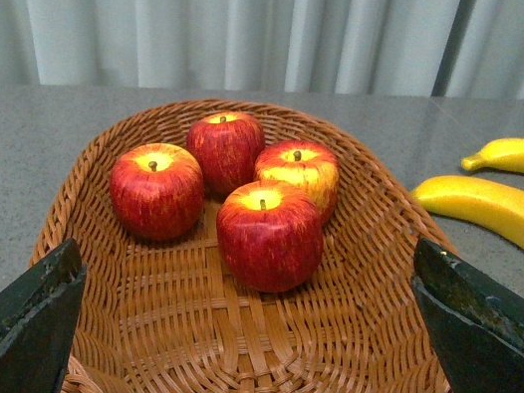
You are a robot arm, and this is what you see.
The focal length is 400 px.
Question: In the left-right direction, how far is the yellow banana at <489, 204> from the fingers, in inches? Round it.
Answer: Right 9in

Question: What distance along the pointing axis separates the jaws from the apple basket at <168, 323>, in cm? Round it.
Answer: Around 9cm

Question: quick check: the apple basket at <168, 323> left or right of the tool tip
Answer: Left

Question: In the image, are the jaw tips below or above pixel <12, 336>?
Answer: Above

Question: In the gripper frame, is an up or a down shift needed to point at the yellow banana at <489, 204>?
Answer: Down

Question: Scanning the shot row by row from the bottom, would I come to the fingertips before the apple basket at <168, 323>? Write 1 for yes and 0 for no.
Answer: 0

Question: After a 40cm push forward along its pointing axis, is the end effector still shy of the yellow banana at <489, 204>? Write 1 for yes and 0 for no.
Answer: 0

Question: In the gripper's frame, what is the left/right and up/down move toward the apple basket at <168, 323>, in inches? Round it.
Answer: Left 1in; down 6in

